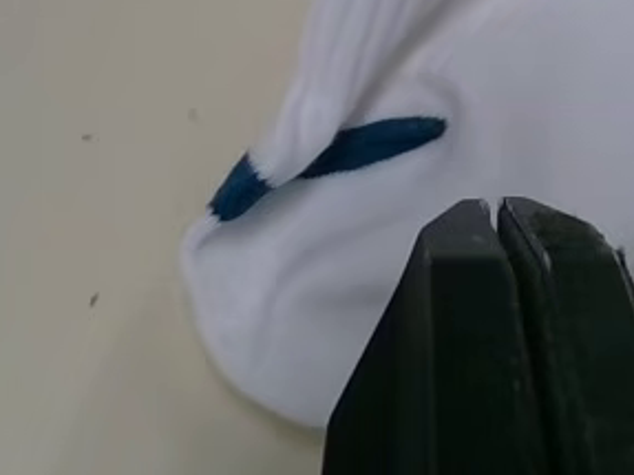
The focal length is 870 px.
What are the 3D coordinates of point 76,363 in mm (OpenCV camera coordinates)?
(-31, 16, 122)

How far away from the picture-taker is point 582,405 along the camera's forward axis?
0.06 meters

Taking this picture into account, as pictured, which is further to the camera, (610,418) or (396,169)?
(396,169)

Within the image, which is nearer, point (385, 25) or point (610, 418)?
point (610, 418)

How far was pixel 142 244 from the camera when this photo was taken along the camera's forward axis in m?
0.13

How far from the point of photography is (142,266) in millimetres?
126

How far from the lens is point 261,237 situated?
0.12 meters

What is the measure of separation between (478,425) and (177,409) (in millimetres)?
61

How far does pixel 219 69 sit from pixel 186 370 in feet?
0.16

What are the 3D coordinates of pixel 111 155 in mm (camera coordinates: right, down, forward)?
(-31, -13, 137)

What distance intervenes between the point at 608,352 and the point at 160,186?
0.266ft

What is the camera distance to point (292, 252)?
118 millimetres

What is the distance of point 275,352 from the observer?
11.5 cm

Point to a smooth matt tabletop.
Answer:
(1, 169)

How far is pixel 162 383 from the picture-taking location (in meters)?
0.12

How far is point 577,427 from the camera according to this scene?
61 millimetres

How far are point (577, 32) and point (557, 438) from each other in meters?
0.08
